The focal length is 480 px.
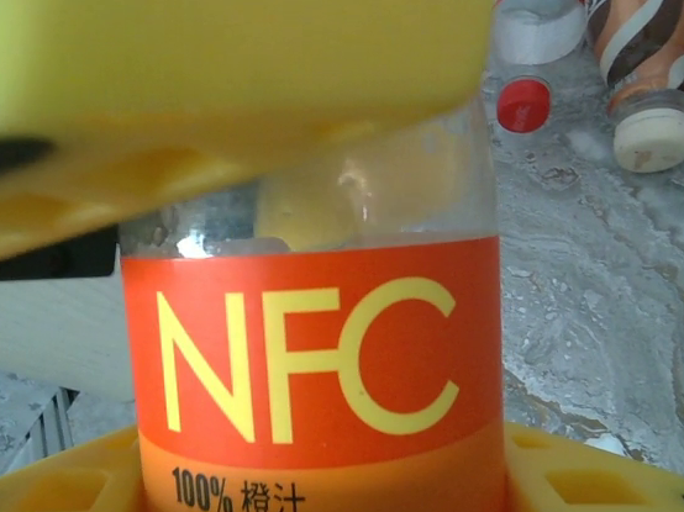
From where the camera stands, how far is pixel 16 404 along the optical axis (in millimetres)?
613

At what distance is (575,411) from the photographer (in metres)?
0.22

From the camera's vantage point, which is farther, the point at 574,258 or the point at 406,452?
the point at 574,258

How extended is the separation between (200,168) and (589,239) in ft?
0.86

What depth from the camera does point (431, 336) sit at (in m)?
0.05

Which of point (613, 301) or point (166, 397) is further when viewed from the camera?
point (613, 301)

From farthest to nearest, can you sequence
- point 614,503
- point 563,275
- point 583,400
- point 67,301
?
point 67,301, point 563,275, point 583,400, point 614,503

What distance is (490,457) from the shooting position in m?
0.06

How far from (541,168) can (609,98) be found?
5.6 cm

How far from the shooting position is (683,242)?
0.755 feet

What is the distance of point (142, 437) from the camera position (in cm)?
6.3

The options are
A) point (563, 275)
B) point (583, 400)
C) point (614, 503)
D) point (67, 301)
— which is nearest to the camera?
point (614, 503)

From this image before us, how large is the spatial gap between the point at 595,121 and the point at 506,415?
186 millimetres

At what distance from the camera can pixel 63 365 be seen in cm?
41.7

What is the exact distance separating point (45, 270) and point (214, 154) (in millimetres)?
73

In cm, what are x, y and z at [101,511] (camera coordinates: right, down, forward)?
(-3.1, 3.3, 6.0)

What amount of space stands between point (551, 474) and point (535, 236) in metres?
0.23

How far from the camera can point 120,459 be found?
2.88 inches

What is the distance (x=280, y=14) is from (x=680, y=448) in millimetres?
230

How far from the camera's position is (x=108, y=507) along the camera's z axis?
0.199 ft

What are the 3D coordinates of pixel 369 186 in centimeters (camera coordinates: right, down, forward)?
(0.3, -0.8, 5.4)

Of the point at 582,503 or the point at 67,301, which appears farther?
the point at 67,301

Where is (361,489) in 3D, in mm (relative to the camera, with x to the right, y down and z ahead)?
(2, 25, 52)
